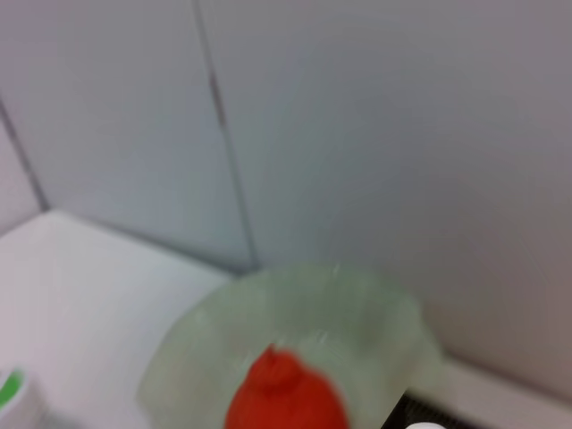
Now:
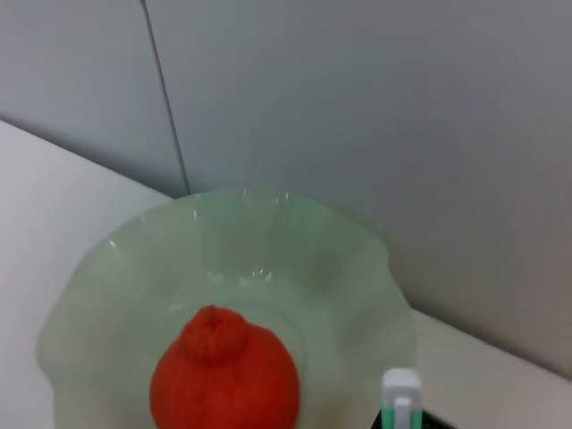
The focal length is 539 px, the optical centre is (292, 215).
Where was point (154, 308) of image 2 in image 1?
[229, 366]
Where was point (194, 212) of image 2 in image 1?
[261, 287]
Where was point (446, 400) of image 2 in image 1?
out of view
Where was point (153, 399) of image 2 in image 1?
[228, 428]
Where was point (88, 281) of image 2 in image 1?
[179, 340]
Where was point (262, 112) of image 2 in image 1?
[310, 204]
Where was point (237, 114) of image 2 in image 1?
[292, 209]
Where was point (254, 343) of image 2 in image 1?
[305, 377]
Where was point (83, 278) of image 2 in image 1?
[175, 337]
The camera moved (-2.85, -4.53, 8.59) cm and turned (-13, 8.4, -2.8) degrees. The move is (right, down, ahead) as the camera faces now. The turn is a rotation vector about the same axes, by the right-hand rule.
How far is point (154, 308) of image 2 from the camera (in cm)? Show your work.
Same point in image 1: (229, 366)
Lens distortion: small
Corrected for the turn = (229, 366) rotated by (13, -8.4, 2.8) degrees = (146, 237)
Shift in y = 237 − 308 = -71 px
Pixels from centre = 237 − 215 = 22 px
Depth = (focal length × move down − pixels from centre × move ahead) ÷ shift = (539 × (-4.53) − 22 × 8.59) ÷ (-71) = (-2441.67 − 188.98) ÷ (-71) = -2630.65 ÷ (-71) = 37.1 cm
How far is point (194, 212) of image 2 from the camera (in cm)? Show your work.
Same point in image 1: (261, 287)
Lens distortion: small
Corrected for the turn = (261, 287) rotated by (13, -8.4, 2.8) degrees = (180, 161)
Shift in y = 161 − 212 = -51 px
Pixels from centre = 161 − 215 = -54 px
Depth = (focal length × move down − pixels from centre × move ahead) ÷ shift = (539 × (-4.53) − (-54) × 8.59) ÷ (-51) = (-2441.67 − (-463.86)) ÷ (-51) = -1977.81 ÷ (-51) = 38.8 cm
